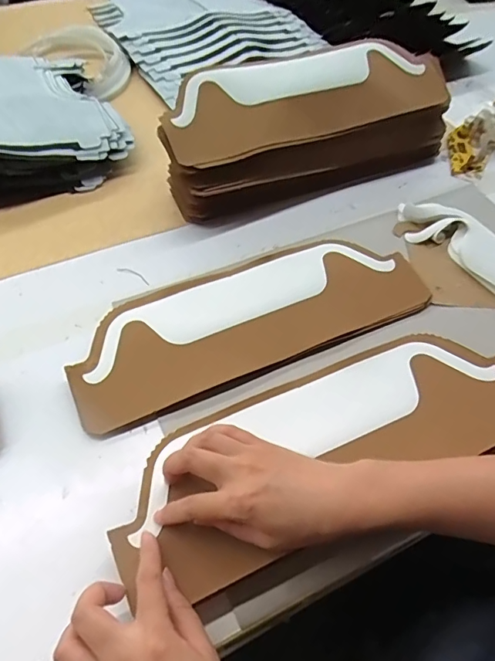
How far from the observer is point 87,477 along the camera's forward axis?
0.425m

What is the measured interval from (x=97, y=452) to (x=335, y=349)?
264mm

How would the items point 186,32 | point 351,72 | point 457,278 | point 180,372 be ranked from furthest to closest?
point 186,32 > point 351,72 > point 457,278 > point 180,372

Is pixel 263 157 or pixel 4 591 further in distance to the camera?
pixel 263 157

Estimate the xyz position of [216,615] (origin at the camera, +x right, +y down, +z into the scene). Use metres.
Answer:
(-0.024, 0.223, 0.357)

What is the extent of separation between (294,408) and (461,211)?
1.268ft

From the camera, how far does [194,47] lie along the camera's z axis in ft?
2.735

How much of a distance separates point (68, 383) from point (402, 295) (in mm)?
388

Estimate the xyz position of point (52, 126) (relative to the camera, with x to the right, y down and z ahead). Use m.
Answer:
(-0.272, -0.285, 0.638)

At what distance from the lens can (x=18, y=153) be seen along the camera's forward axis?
59.5cm

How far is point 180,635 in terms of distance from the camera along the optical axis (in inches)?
12.19

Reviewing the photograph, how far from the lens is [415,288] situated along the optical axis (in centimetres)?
55.0

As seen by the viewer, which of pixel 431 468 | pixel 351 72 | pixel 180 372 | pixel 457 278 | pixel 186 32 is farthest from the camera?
pixel 186 32

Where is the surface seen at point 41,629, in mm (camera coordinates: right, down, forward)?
(-159, 230, 352)

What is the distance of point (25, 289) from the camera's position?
1.786 feet

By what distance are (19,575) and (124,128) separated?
580 mm

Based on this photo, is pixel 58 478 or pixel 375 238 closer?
pixel 58 478

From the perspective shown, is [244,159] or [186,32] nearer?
[244,159]

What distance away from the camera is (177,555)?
360mm

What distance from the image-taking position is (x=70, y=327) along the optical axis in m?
0.520

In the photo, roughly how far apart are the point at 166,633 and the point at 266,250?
43.5 centimetres

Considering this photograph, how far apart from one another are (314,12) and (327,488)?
3.061 feet

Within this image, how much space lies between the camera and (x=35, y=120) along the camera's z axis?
0.638 m
